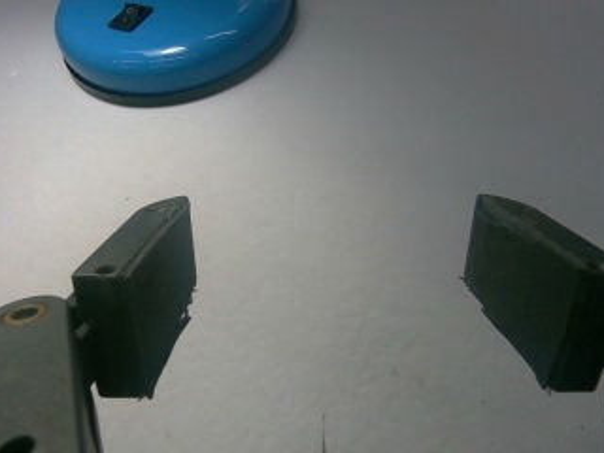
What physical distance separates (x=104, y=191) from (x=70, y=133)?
50 millimetres

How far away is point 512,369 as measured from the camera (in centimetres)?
13.4

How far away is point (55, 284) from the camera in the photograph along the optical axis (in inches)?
6.64

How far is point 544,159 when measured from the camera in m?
0.175

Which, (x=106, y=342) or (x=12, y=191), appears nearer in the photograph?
(x=106, y=342)

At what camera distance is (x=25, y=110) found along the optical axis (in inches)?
9.02

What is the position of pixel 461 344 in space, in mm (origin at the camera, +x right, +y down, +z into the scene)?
(55, 40, 140)

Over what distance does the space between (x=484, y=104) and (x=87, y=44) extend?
8.03 inches

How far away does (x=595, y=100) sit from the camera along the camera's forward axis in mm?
189

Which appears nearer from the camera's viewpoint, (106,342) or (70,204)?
(106,342)

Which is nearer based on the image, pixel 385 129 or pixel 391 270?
pixel 391 270

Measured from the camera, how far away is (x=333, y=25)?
237 mm

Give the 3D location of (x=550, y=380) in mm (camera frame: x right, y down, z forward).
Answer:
(46, 29, 76)

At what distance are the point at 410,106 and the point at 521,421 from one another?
14.0 cm

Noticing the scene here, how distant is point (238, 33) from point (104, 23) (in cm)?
7.6

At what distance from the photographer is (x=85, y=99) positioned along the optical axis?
22.8cm

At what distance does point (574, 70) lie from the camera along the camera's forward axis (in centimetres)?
20.0

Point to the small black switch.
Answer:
[129, 17]
